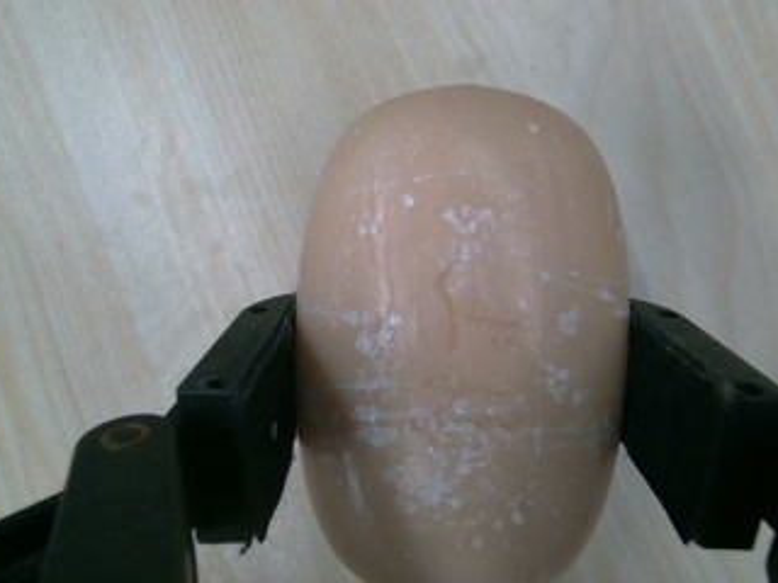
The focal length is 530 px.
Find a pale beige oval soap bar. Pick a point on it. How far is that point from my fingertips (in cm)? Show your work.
Where the fingertips would meet: at (444, 321), depth ~ 11.2 cm
Pale beige oval soap bar: at (463, 317), depth ~ 6.8 cm
Ahead = object depth - fingertip depth = 6.8 - 11.2 = -4.4 cm
Right of the fingertips ~ -0.1 cm
Down from the fingertips ~ -0.3 cm
Total distance = sqrt(ahead**2 + right**2 + down**2) = sqrt((-4.4)**2 + (-0.1)**2 + (-0.3)**2) = 4.4 cm
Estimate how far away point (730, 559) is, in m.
0.128
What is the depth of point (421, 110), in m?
0.076
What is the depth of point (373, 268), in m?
0.071
